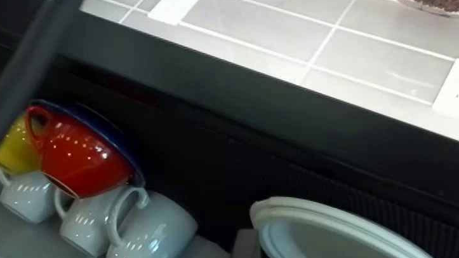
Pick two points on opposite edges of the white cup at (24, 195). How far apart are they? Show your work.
Real size ≈ 6.8 cm
Endpoints: (0, 194), (52, 198)
Size in the image = √((52 - 0)² + (198 - 194)²) = 52 px
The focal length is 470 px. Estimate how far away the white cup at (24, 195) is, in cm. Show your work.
Depth = focal length · real size / size in the image = 470 · 6.8 / 52 = 61.5 cm
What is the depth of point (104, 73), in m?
0.361
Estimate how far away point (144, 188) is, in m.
0.580
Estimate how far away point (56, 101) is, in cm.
44.6
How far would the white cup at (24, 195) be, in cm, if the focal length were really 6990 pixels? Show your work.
Depth = focal length · real size / size in the image = 6990 · 6.8 / 52 = 914.1 cm
